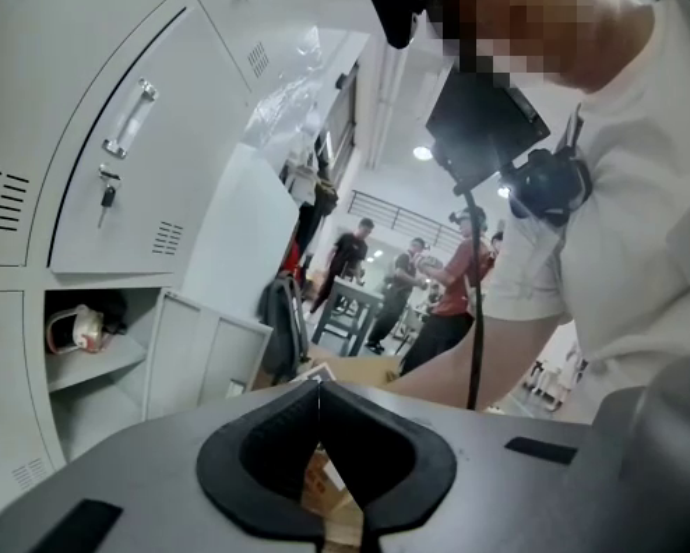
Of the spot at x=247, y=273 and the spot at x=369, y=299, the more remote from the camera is the spot at x=369, y=299.
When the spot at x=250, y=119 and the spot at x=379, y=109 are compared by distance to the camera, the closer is the spot at x=250, y=119.
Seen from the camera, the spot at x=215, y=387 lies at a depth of 16.1 in.
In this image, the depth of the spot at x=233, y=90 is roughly 12.5 in.
